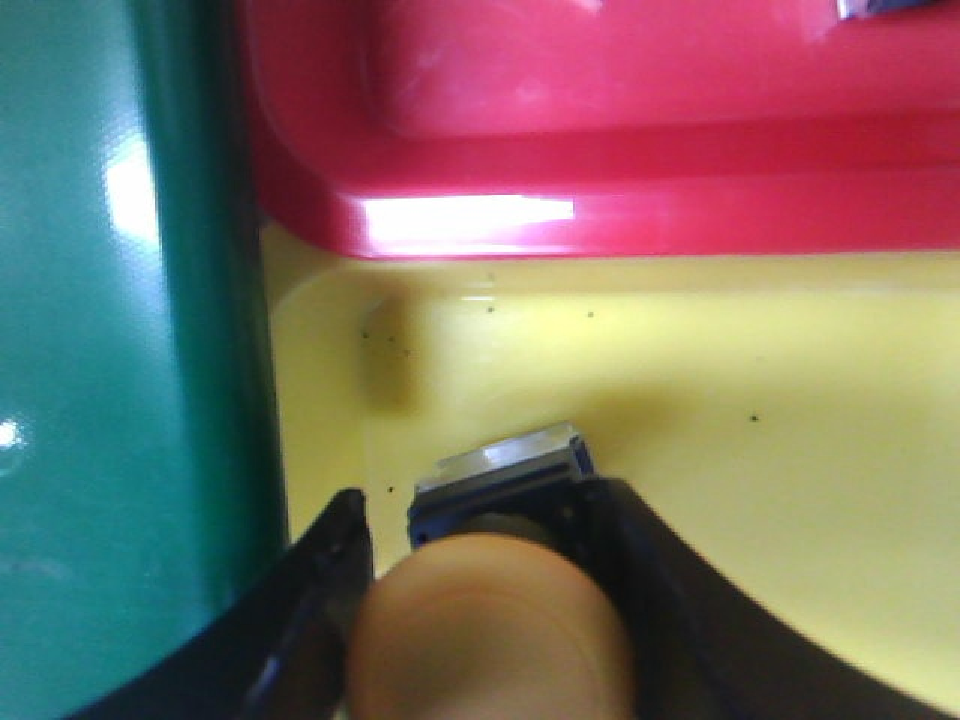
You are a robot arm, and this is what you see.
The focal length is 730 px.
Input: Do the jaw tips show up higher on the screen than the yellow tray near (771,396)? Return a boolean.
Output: False
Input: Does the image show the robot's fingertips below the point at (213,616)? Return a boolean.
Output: False
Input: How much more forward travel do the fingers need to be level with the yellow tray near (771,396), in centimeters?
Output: 4.7 cm
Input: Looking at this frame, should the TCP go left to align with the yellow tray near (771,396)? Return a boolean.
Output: False
